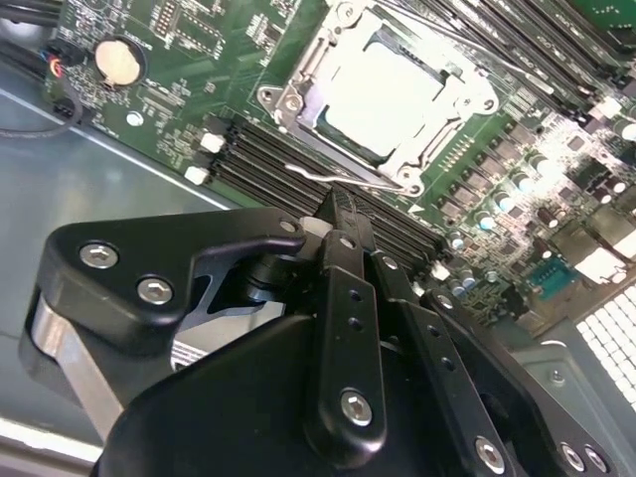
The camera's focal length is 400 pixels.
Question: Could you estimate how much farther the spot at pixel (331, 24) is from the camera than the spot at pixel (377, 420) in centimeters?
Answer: About 10.9 cm.

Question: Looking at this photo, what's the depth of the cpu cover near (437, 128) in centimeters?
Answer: About 19.5 cm.

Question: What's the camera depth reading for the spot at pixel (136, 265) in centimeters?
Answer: About 7.3 cm.

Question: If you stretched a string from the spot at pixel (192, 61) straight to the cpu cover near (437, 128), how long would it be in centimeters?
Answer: About 12.3 cm.

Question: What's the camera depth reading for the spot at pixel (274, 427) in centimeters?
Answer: About 6.1 cm.

